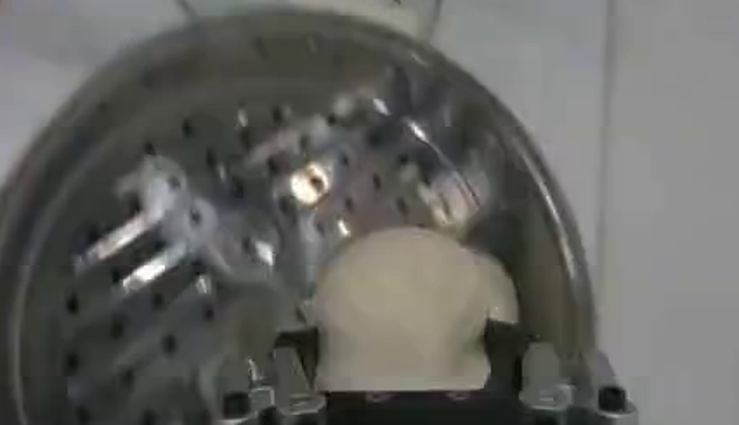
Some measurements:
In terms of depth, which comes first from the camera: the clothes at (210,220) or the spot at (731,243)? not in this picture
Where in the image do you see the tray, and how far from the camera (in millimeters)? (165,276), 303 mm
